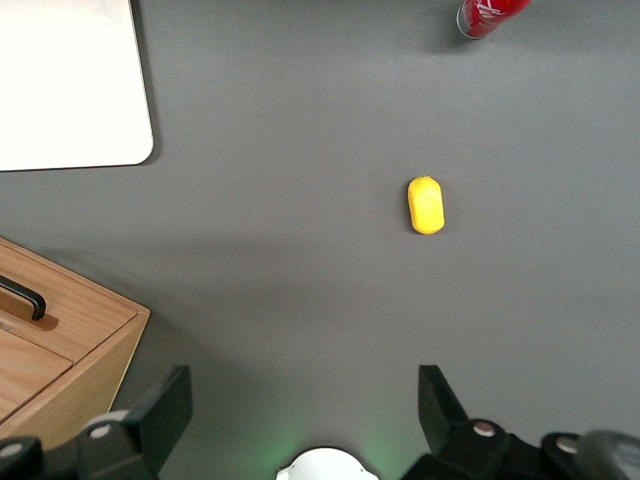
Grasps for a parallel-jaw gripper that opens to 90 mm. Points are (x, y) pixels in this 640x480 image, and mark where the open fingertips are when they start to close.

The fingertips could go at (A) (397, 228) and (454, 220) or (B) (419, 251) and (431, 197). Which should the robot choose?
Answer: A

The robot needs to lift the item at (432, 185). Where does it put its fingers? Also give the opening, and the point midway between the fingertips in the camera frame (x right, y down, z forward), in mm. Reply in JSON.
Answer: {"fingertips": [[401, 207], [445, 199]], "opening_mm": 63, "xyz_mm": [140, -52, 547]}

